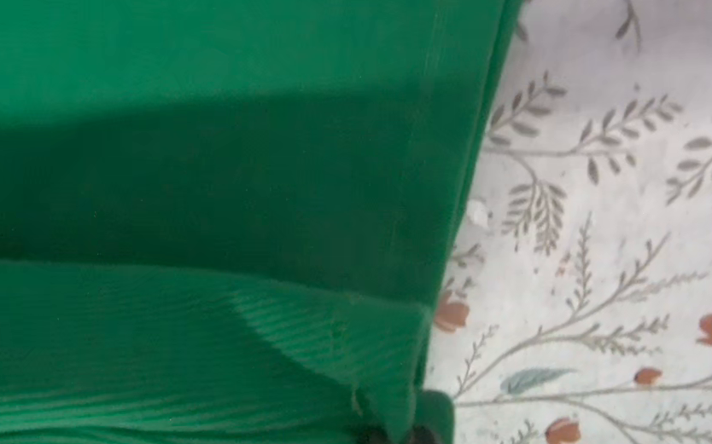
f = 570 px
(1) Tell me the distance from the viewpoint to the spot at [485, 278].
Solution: The depth is 169 mm.
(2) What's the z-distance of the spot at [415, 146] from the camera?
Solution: About 150 mm.
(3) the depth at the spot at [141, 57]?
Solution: It's roughly 139 mm from the lens.
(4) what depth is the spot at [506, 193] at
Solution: The depth is 158 mm.
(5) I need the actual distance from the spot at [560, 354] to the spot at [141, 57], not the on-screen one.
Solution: Roughly 143 mm.
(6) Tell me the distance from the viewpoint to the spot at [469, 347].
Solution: Estimated at 179 mm.
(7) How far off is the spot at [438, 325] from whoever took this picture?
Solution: I'd say 177 mm.
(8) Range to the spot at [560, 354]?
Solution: Depth: 178 mm.
